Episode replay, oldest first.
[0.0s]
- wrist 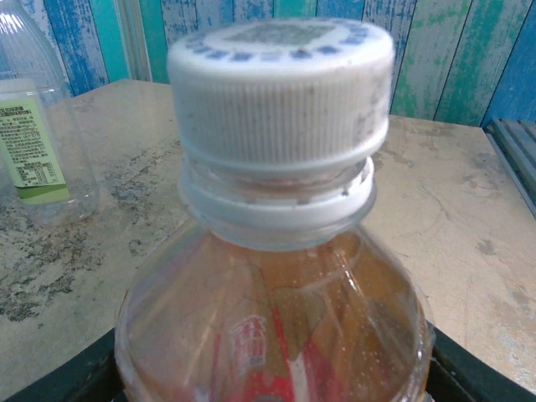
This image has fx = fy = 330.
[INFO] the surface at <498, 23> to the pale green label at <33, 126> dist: 63.6 centimetres
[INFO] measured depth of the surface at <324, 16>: 57.8 centimetres
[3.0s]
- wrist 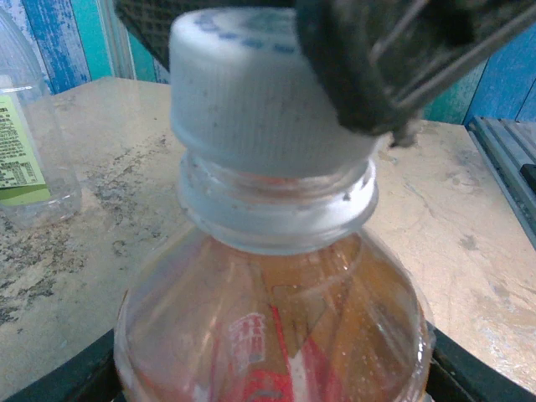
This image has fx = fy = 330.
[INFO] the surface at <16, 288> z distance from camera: 23.4 centimetres
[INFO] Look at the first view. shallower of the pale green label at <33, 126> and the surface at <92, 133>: the pale green label at <33, 126>
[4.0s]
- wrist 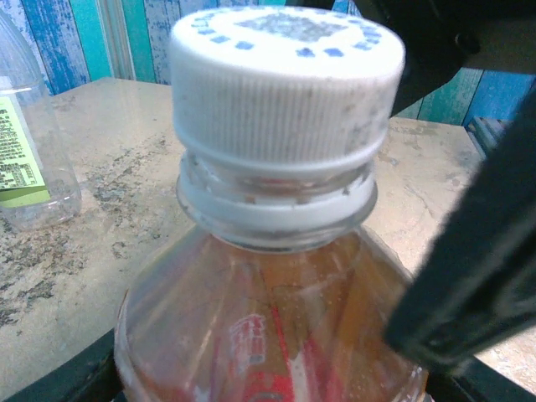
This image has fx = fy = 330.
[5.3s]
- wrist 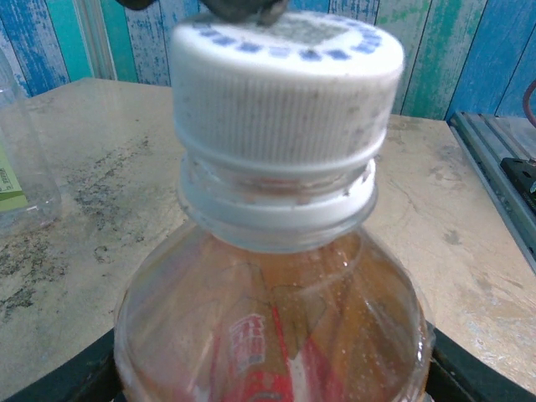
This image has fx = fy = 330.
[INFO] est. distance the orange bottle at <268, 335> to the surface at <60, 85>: 74.6 centimetres
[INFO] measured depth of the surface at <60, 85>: 63.4 centimetres
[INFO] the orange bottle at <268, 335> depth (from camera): 6.3 centimetres
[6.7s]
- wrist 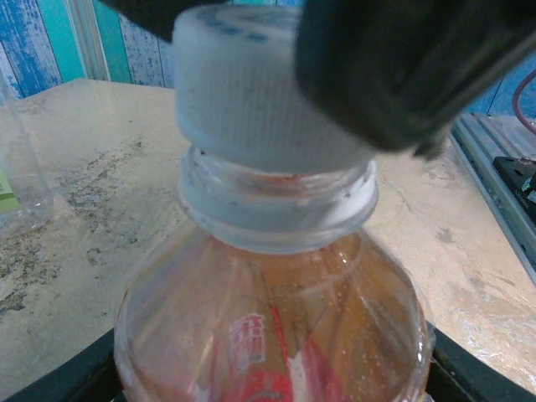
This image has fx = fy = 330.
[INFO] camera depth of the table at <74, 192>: 33.6 centimetres
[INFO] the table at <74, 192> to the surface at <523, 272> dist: 42.5 centimetres
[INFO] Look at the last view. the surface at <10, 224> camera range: 27.3 centimetres
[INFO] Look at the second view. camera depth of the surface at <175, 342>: 6.5 centimetres
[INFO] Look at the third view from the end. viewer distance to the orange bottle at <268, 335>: 6.1 centimetres
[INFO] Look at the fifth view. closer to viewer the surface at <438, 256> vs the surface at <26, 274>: the surface at <26, 274>
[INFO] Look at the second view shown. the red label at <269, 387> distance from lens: 5.9 centimetres
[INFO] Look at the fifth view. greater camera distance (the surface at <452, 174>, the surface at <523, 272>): the surface at <452, 174>
